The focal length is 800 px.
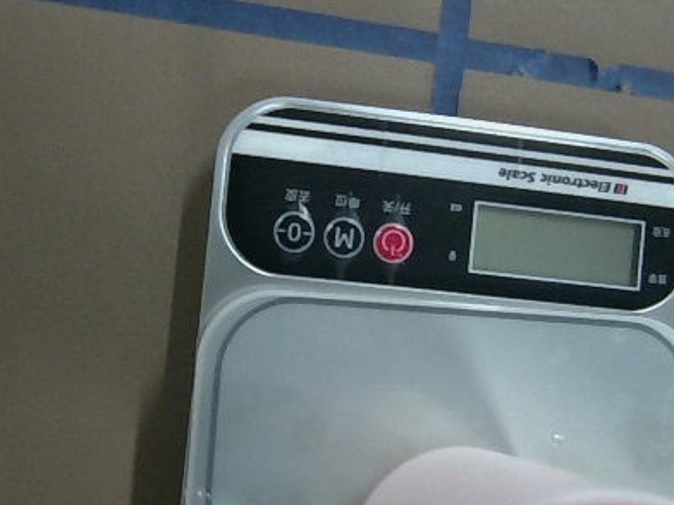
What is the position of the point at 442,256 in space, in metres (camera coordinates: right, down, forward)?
(0.031, 0.001, 0.236)

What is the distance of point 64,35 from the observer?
240 millimetres

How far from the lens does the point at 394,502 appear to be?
207 millimetres

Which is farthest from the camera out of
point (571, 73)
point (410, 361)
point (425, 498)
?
point (571, 73)

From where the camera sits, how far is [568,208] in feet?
0.80

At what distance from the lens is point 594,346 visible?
0.749ft

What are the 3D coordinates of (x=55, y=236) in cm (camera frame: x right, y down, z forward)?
(-8.4, -0.5, 23.7)

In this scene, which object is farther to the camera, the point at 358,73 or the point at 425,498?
the point at 358,73

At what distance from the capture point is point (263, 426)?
214mm

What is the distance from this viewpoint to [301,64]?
0.824 ft

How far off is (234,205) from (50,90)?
6.7cm

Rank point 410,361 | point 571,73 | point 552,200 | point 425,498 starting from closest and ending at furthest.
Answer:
point 425,498 < point 410,361 < point 552,200 < point 571,73

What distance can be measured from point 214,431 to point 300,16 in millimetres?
130

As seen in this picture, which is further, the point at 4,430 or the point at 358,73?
the point at 358,73

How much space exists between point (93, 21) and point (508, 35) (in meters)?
0.13

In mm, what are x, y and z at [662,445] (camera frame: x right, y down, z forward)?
(93, 55, 229)

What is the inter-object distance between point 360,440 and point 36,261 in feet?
0.36

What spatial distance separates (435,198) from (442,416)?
0.06 metres

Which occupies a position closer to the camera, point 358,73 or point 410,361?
point 410,361

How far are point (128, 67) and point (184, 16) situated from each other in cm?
2.4

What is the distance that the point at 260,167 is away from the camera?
22.9cm

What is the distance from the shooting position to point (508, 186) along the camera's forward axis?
0.24 meters

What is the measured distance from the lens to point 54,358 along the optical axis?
0.774ft
